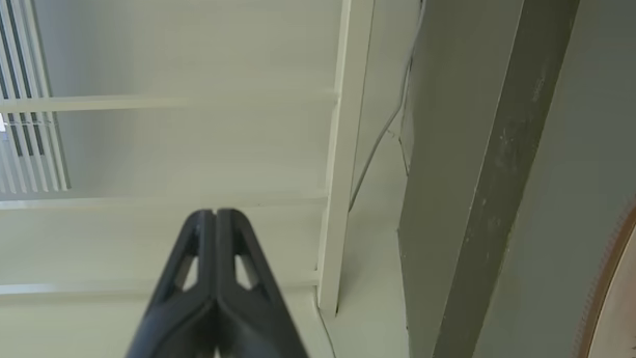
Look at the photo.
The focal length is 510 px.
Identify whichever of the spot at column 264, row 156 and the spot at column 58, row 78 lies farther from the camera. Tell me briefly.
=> The spot at column 264, row 156 sits farther back.
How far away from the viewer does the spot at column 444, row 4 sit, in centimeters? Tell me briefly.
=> About 91.8 centimetres from the camera.
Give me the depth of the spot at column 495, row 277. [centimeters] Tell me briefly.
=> 92.9 centimetres or so.
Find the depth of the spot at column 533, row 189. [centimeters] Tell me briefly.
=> 83.5 centimetres or so.
